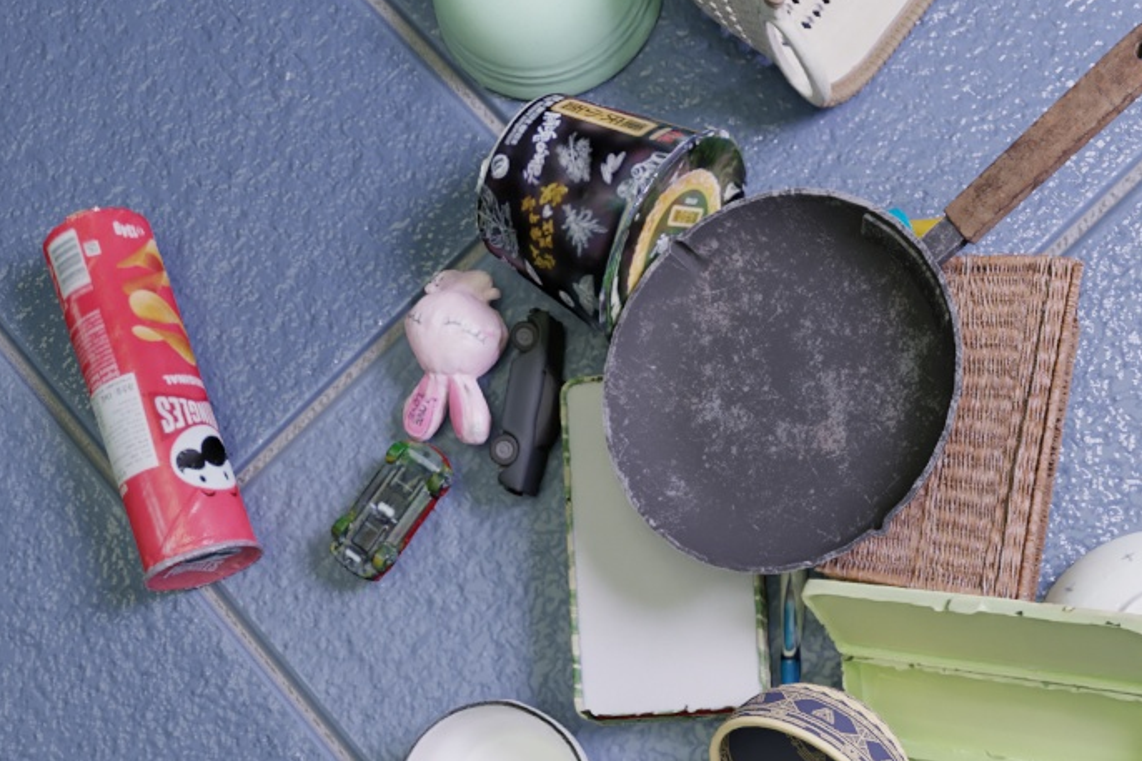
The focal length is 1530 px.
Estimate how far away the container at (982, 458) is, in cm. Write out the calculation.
Edge pixels: (982, 254), (925, 589)
True size across the view ≈ 18.6 cm
Size in the image = √((982 − 925)² + (589 − 254)²) = 340 px
Depth = focal length × true size ÷ size in the image = 1530 × 18.6 ÷ 340 = 83.7 cm
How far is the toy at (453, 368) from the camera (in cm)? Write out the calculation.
Edge pixels: (469, 270), (463, 443)
True size across the view ≈ 10.5 cm
Size in the image = √((469 − 463)² + (443 − 270)²) = 173 px
Depth = focal length × true size ÷ size in the image = 1530 × 10.5 ÷ 173 = 92.9 cm
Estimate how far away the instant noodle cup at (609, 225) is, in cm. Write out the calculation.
Edge pixels: (721, 130), (580, 318)
True size across the view ≈ 13.5 cm
Size in the image = √((721 − 580)² + (318 − 130)²) = 235 px
Depth = focal length × true size ÷ size in the image = 1530 × 13.5 ÷ 235 = 87.9 cm
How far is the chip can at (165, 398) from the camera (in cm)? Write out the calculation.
Edge pixels: (92, 209), (209, 583)
True size across the view ≈ 24.3 cm
Size in the image = √((209 − 92)² + (583 − 209)²) = 392 px
Depth = focal length × true size ÷ size in the image = 1530 × 24.3 ÷ 392 = 94.8 cm
